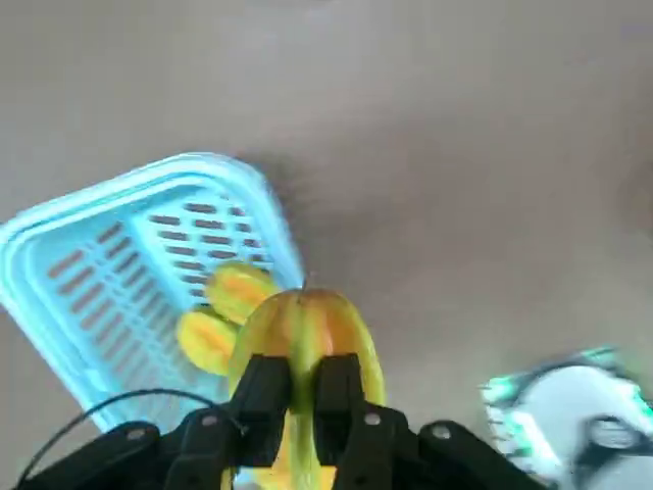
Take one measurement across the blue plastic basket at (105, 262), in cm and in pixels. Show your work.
Physical size ≈ 24.0 cm
Edge pixels: (30, 339), (292, 243)
Apparent size = sqrt((292 - 30)^2 + (339 - 243)^2) = 279 px
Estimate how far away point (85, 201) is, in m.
0.287
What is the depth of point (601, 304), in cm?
55.0
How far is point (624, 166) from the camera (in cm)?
47.0
